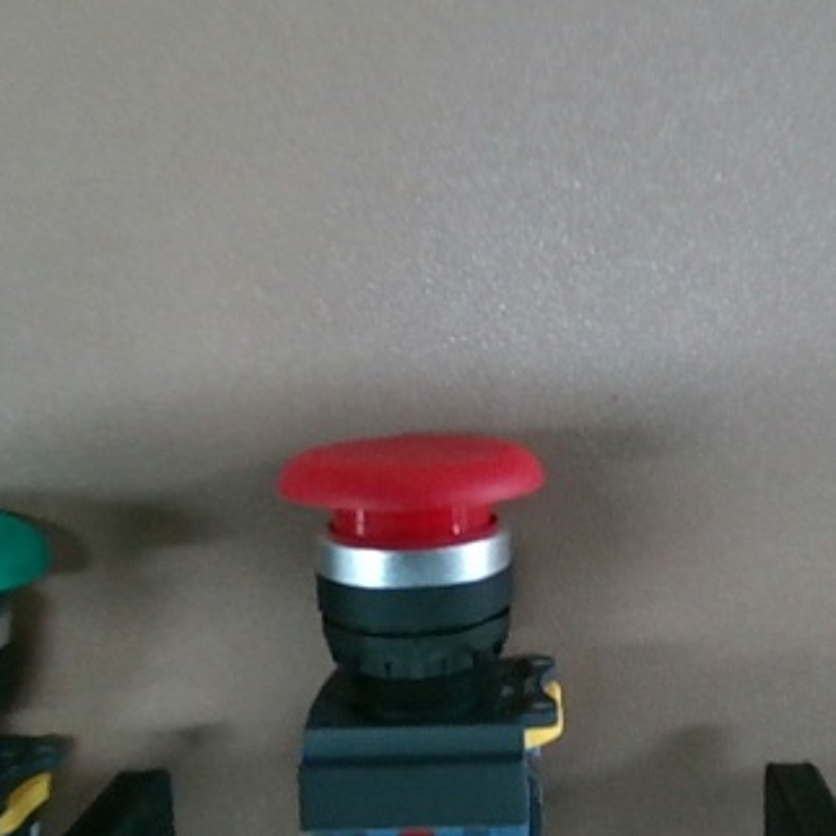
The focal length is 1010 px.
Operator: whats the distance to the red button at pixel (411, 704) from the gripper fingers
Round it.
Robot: That's about 0.02 metres.
